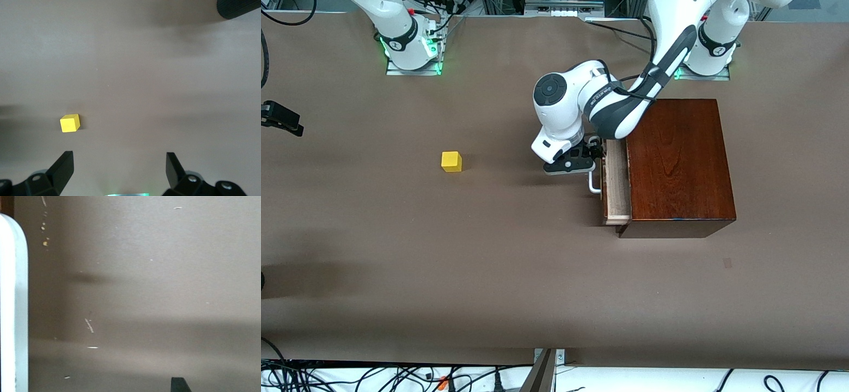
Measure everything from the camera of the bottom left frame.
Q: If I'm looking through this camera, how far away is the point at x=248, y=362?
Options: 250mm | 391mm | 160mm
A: 250mm
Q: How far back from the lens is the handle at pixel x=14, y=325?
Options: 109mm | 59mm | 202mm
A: 109mm
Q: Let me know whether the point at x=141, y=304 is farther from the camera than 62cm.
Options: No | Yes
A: No
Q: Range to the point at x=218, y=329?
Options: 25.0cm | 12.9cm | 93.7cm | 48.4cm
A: 25.0cm
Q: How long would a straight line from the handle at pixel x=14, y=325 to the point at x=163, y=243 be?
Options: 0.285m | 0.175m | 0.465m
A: 0.175m
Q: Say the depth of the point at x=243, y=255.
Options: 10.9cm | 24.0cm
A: 24.0cm
